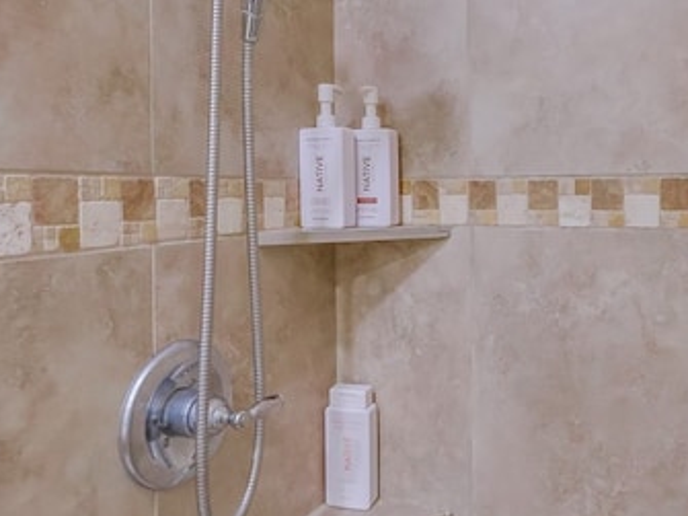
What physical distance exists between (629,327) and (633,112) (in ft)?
1.09

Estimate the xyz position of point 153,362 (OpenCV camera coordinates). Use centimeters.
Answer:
(-22, 12, 78)

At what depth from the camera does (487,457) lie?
100 centimetres

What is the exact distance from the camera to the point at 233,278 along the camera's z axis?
2.93 feet

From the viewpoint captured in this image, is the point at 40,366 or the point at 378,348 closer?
the point at 40,366

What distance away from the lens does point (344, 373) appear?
44.2 inches

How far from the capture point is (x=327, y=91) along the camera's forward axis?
3.10 ft

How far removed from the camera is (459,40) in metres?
0.95

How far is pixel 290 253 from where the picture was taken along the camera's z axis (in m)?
1.00

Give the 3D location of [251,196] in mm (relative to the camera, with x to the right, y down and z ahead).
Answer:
(-114, -85, 821)

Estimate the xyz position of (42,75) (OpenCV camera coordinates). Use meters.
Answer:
(-0.29, -0.19, 0.65)

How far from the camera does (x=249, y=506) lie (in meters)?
0.88

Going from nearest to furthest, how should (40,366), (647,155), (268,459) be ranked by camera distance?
(40,366) → (647,155) → (268,459)

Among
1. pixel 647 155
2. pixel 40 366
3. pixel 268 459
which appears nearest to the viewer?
pixel 40 366

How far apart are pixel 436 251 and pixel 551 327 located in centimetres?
23

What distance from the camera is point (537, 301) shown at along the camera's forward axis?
932 millimetres

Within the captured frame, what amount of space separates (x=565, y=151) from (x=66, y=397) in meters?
0.72

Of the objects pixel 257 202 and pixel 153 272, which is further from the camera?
pixel 257 202

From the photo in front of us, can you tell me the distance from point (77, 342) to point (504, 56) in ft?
2.32

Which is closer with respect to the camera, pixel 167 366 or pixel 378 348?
pixel 167 366

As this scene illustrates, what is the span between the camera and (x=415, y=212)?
1033 millimetres

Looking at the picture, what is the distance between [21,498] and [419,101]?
0.74 m

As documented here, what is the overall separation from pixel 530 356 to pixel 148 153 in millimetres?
633
